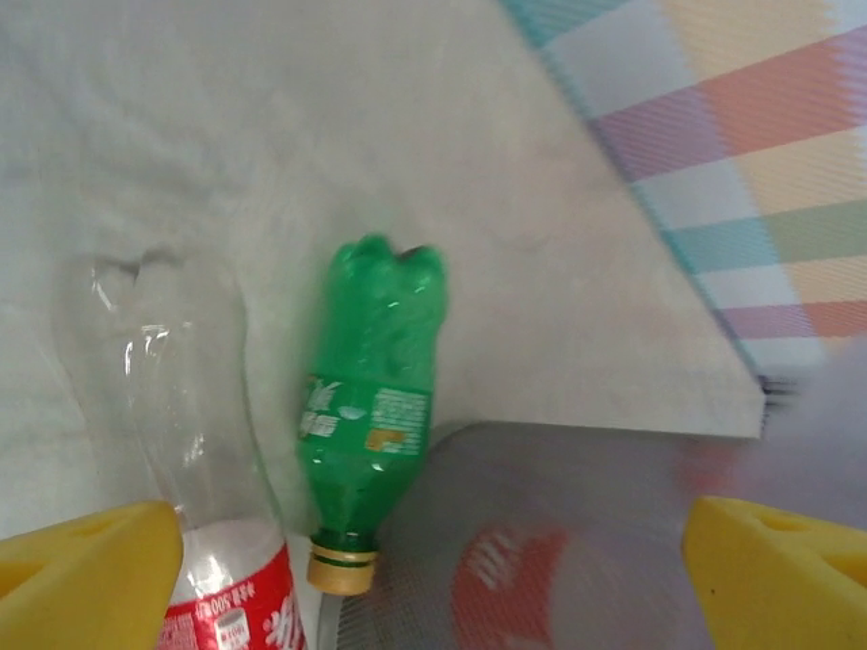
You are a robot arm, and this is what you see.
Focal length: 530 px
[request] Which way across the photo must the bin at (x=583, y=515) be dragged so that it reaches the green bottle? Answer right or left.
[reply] left
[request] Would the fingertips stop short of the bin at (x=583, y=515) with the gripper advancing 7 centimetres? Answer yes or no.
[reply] yes
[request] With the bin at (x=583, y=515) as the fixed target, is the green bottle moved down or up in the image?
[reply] down
